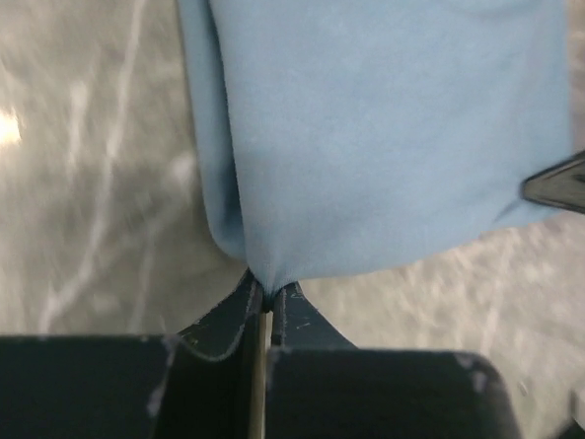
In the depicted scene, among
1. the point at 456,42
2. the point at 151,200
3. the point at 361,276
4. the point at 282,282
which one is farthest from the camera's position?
the point at 456,42

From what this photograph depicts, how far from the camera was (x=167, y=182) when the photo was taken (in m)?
0.147

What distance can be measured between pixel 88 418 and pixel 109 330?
12.3 centimetres

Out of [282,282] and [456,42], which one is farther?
[456,42]

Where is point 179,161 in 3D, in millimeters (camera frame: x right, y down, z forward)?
(-44, -22, 149)

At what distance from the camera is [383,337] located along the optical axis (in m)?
0.224

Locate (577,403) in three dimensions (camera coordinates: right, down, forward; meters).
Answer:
(0.293, 0.189, 0.392)

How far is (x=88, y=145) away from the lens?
0.430ft

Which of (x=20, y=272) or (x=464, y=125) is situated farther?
(x=464, y=125)

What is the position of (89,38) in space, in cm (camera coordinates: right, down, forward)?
(-6.8, -6.1, 12.9)

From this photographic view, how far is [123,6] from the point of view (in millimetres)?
134

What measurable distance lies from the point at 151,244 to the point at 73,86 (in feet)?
0.196

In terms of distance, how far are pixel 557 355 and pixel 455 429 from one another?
43.5 centimetres

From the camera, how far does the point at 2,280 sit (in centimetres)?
12.0

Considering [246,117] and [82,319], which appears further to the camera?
[246,117]

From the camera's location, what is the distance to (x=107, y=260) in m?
0.137

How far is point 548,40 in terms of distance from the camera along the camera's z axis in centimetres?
29.4

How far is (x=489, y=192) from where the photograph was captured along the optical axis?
0.263 metres

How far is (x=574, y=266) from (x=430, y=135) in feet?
0.869

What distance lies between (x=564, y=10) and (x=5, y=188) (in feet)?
1.281

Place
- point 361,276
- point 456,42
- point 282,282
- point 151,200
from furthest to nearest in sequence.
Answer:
point 456,42 > point 361,276 > point 151,200 > point 282,282

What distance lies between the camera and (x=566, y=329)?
1.235ft

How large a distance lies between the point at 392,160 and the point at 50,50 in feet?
0.524
